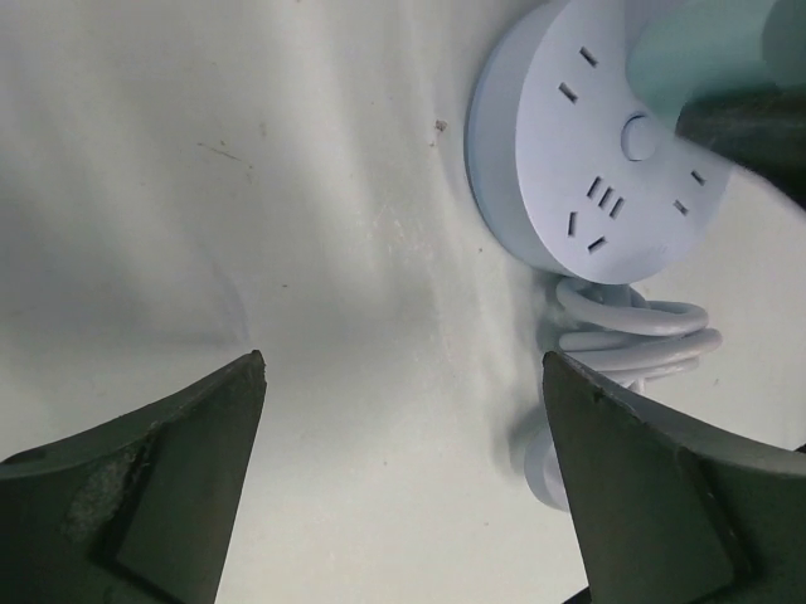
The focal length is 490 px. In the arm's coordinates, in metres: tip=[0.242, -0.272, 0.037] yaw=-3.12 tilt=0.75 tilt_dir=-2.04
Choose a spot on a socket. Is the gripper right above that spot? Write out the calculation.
Socket: pixel (588, 189)
Going straight down, the gripper lands at: (367, 336)
Error right in the picture ≈ 0.069 m
Error up in the picture ≈ 0.052 m
Picture right, in the arm's axes = (cos(yaw), sin(yaw)) = (cos(-3.12), sin(-3.12)) = (-1.000, -0.022)
Picture up, in the arm's axes = (-sin(yaw), cos(yaw)) = (0.022, -1.000)
Move = error right * picture right + error up * picture up = 0.069 * (-1.000, -0.022) + 0.052 * (0.022, -1.000) = (-0.068, -0.054) m
Target = tip + move = (0.242, -0.272) + (-0.068, -0.054) = (0.174, -0.326) m
Distance to move = sqrt((-0.068)^2 + (-0.054)^2) = 0.087 m
Lined up (within 0.02 m)? 0.087 >= 0.02, so no
